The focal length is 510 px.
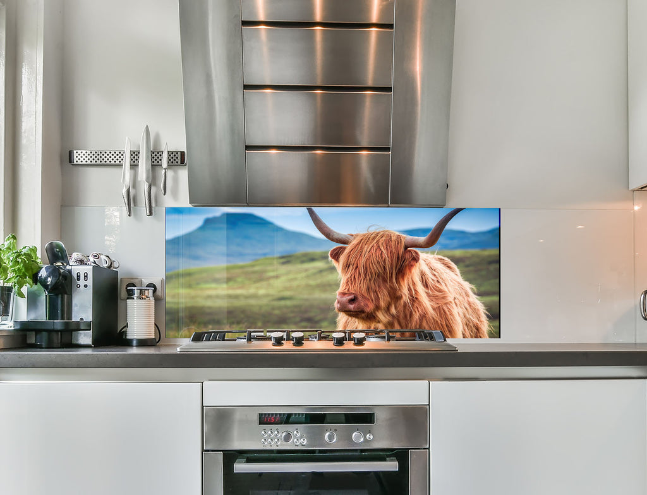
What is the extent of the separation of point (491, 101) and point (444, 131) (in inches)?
13.6

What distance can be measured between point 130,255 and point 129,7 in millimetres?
1018

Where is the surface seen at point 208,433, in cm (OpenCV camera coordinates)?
(-33, 54, 148)

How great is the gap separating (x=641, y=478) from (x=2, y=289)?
213cm

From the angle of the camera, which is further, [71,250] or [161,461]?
[71,250]

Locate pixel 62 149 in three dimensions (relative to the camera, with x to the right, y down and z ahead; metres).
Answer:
(-1.05, -0.40, 2.08)

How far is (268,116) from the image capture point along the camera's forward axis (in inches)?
75.6

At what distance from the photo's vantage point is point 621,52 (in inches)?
85.0

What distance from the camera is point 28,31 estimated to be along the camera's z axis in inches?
77.1

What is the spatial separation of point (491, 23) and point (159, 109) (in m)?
1.42

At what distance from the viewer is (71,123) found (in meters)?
2.09

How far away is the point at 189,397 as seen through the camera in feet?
4.90

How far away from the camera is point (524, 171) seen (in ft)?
7.01

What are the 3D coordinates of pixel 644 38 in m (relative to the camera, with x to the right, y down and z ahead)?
(1.26, -0.82, 2.01)

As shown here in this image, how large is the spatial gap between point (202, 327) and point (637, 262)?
1.81 metres

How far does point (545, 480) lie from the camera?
152 cm

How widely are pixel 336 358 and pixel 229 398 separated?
330 millimetres

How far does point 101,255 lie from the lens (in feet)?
6.58

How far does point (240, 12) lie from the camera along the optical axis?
6.08ft

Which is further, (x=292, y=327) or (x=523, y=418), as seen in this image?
(x=292, y=327)
